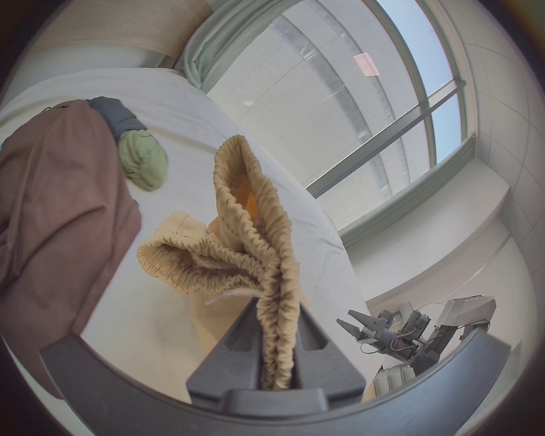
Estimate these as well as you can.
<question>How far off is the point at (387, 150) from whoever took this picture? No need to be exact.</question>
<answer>117 centimetres</answer>
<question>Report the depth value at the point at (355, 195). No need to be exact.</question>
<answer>150 centimetres</answer>
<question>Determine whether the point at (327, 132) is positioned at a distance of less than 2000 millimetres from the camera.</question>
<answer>yes</answer>
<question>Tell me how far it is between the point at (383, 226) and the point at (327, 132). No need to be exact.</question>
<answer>141 centimetres</answer>
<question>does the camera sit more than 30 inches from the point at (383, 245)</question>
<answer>yes</answer>
